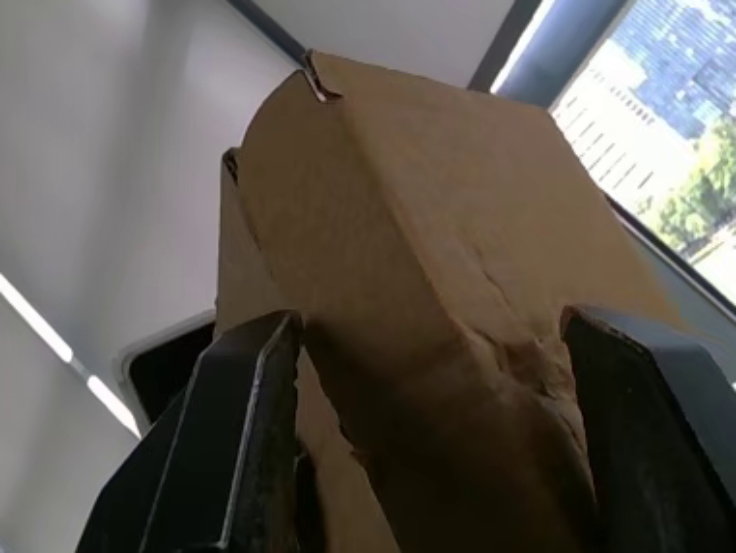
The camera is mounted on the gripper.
I'd like the distance from the camera to the spot at pixel x=505, y=231.
A) 12 cm B) 3 cm C) 6 cm
A)
Looking at this photo, is the spot at pixel x=526, y=16 or the spot at pixel x=339, y=339 farther from where the picture was taken?
A) the spot at pixel x=526, y=16 B) the spot at pixel x=339, y=339
A)
Which of the spot at pixel x=572, y=329 and the spot at pixel x=186, y=465 is the camera farther from?
A) the spot at pixel x=572, y=329 B) the spot at pixel x=186, y=465
A)
How far does the camera sit from the spot at pixel x=263, y=329?
A) 9 cm B) 3 cm C) 14 cm D) 5 cm
A)
Estimate the distance between the camera and the spot at pixel x=306, y=171.
A) 7 cm B) 11 cm
B)
